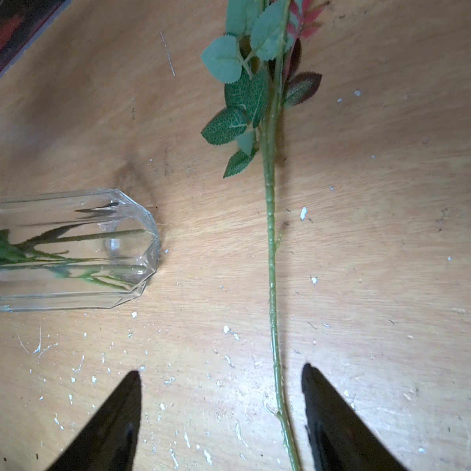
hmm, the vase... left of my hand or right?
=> left
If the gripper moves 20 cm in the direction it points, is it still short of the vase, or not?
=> no
